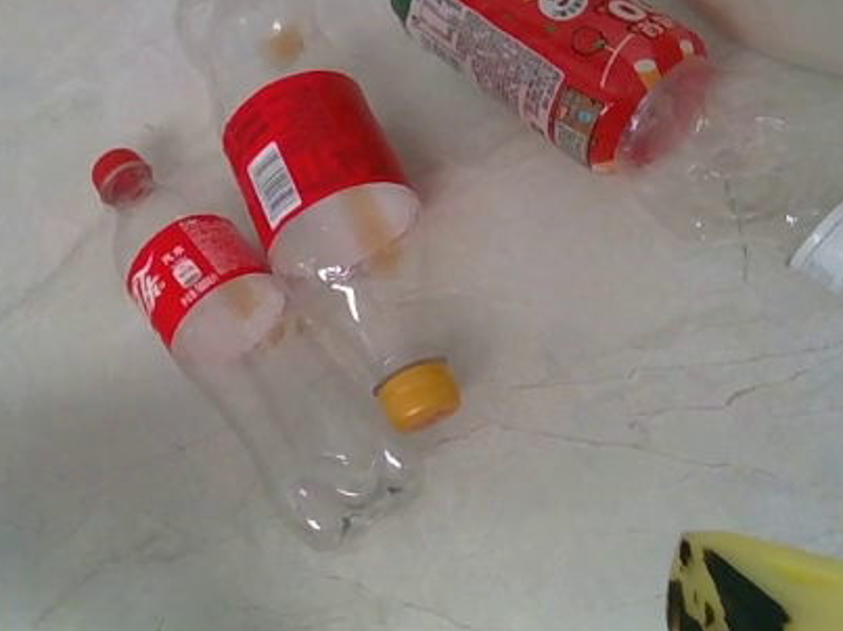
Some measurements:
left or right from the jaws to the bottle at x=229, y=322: Left.
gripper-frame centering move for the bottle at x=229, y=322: 4.0 centimeters left, 11.5 centimeters down.
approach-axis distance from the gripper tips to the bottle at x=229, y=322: 25.6 centimeters.
